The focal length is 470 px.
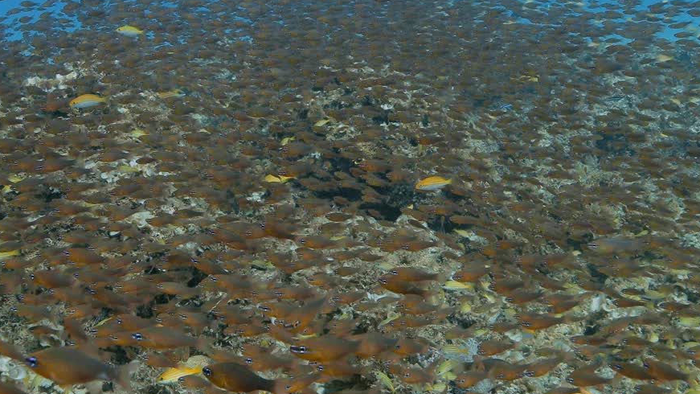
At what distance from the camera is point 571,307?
227 inches

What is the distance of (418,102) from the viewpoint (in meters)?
11.1

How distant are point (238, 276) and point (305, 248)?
1170mm

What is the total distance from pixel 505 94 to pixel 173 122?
8118 millimetres

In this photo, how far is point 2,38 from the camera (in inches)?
480

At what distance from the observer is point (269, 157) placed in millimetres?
8876

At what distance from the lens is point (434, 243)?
251 inches

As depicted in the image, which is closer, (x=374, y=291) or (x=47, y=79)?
(x=374, y=291)

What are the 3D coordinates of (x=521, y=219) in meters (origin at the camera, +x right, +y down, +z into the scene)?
(3.06, 0.39, 9.13)

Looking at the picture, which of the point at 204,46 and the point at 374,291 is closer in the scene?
the point at 374,291

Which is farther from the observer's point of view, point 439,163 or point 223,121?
point 223,121

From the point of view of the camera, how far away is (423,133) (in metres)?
10.1

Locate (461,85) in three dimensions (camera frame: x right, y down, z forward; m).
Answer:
(2.75, -2.81, 12.15)

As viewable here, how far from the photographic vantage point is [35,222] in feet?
19.8

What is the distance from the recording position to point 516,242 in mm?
7293

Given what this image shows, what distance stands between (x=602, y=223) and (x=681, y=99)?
719 cm

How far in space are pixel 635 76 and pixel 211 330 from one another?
39.0 ft

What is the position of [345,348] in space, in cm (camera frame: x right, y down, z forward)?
(-5, 121, 392)

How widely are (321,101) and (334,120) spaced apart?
3.43ft

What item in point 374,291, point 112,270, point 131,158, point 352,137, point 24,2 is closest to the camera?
point 112,270

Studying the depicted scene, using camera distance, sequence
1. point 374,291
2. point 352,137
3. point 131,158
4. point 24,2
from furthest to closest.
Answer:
point 24,2
point 352,137
point 131,158
point 374,291

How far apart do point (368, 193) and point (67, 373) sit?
224 inches

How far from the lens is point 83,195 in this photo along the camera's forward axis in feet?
23.0
